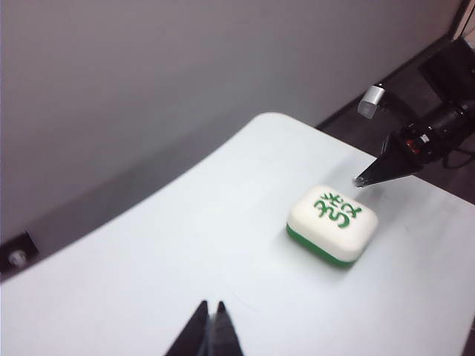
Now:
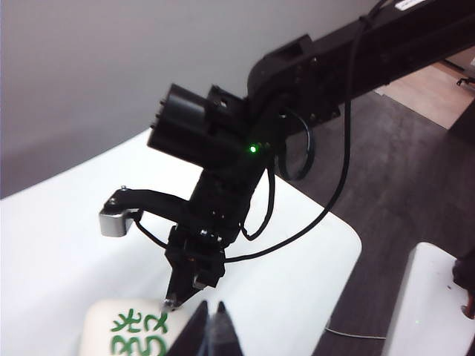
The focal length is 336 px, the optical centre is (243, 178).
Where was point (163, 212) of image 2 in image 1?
moved
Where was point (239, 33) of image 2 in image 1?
[316, 14]
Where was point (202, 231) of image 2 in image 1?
moved
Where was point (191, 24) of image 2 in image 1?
[266, 16]
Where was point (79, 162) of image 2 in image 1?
[179, 169]
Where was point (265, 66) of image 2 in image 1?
moved
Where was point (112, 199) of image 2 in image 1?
moved
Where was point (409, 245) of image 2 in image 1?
out of view
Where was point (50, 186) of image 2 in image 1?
[161, 196]
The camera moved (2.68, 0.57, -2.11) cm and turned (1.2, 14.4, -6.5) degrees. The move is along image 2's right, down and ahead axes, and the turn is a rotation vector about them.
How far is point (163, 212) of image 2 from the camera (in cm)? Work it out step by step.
Same point in image 1: it moved, so can't triangulate
Depth ≈ 32.0 cm
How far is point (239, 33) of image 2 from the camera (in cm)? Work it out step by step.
Same point in image 1: (316, 14)
Lens distortion: small
With the camera's turn undone = (316, 14) rotated by (-1.2, -14.4, 6.5) degrees = (247, 31)
Shift in x = 247 − 239 = 8 px, too small to triangulate
Depth ≈ 125.0 cm
